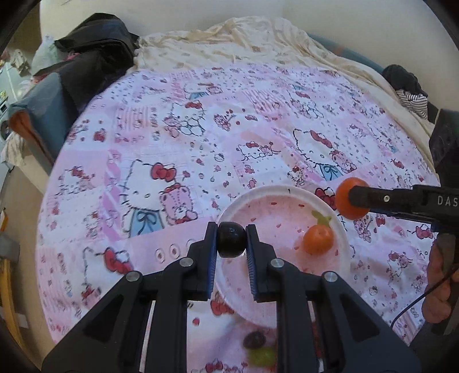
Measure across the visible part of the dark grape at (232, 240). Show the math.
Physical size ≈ 2.5 cm
Opposite edges: (232, 221), (232, 258)
Size in the image = 258 − 221 = 37 px
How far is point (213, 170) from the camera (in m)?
0.278
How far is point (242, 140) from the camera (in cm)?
33.2
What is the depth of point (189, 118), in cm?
35.4
